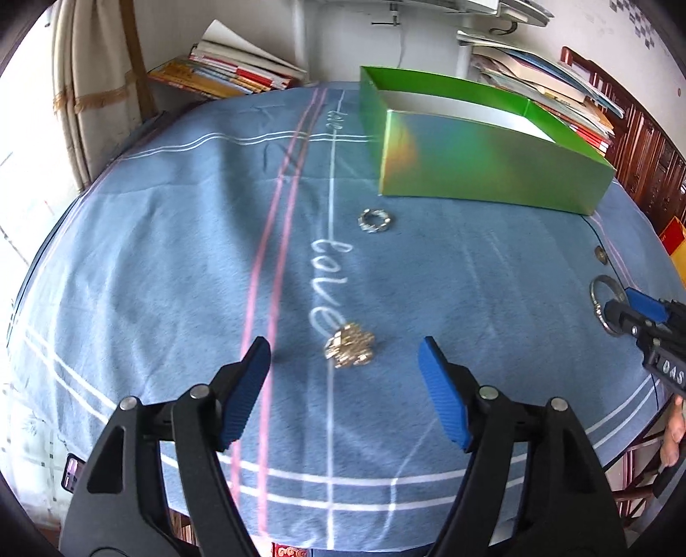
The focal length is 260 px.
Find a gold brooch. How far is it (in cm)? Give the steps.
Position in the image: (348, 347)
Endpoints: (335, 366), (365, 332)
Span in pixels = √((365 - 335)² + (366 - 332)²) = 45 px
Real span ≈ 2.3 cm
Depth = focal length · real span / span in pixels = 260 · 2.3 / 45 = 13.3 cm
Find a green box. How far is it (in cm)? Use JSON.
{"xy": [427, 151], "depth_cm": 16.8}
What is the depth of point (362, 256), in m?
0.168
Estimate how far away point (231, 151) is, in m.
0.254
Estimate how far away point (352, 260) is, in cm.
16.6
